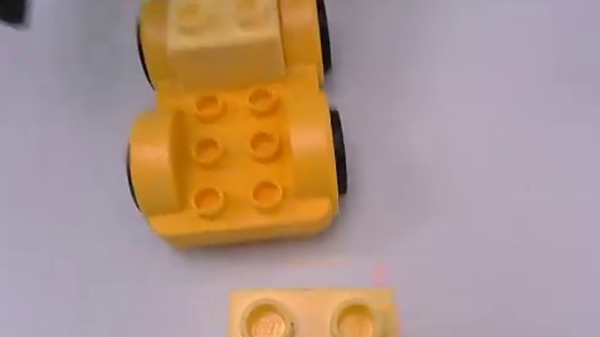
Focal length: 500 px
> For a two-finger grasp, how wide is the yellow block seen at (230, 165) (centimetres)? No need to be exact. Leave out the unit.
5
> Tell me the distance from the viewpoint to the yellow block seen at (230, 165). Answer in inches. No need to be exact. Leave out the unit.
5
